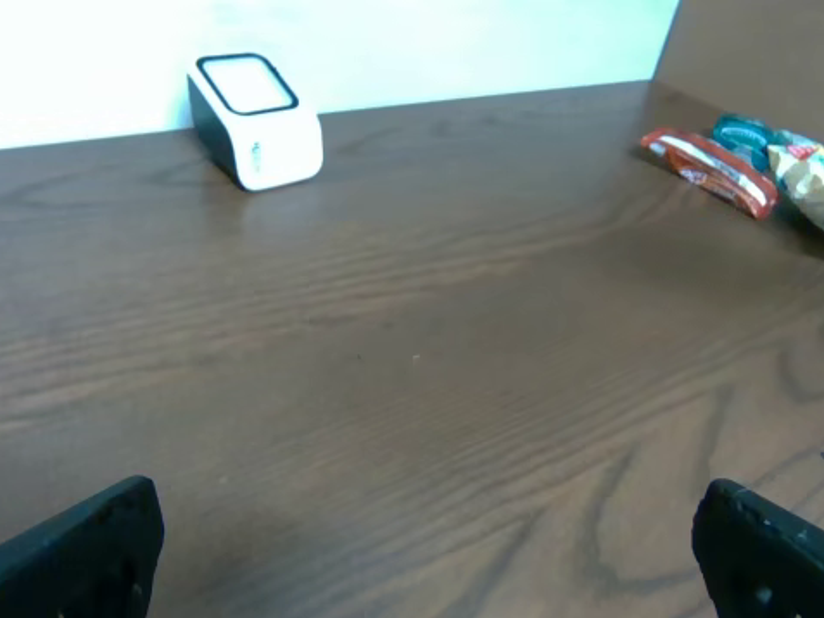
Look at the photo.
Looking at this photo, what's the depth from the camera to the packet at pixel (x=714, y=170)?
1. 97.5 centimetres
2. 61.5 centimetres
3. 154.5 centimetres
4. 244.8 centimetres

2.

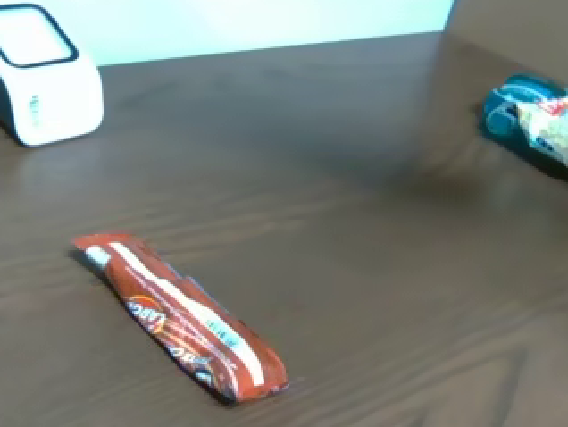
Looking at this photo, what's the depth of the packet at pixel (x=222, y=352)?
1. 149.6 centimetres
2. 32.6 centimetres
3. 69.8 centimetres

2.

